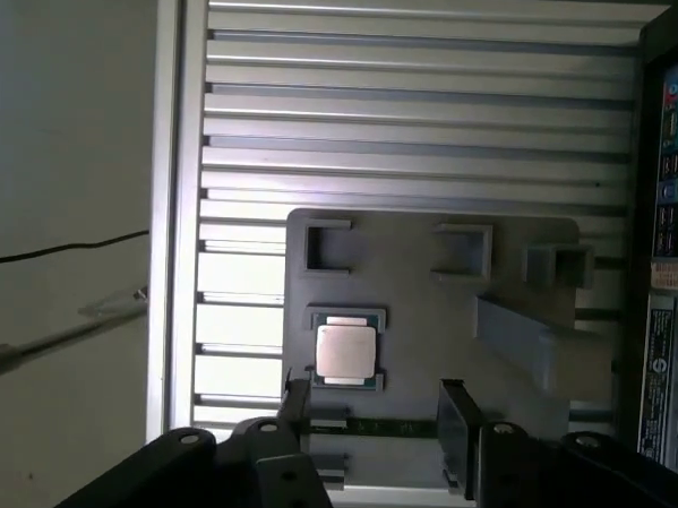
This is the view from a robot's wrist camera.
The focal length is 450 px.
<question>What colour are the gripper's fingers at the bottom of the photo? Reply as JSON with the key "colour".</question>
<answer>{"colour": "black"}</answer>
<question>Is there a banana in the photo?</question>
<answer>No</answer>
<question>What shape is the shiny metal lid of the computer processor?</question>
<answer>Square with rounded corners</answer>
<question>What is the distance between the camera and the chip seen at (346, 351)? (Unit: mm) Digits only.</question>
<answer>318</answer>
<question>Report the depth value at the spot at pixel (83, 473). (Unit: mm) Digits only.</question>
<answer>1197</answer>
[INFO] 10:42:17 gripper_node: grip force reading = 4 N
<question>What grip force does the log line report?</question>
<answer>4 N</answer>
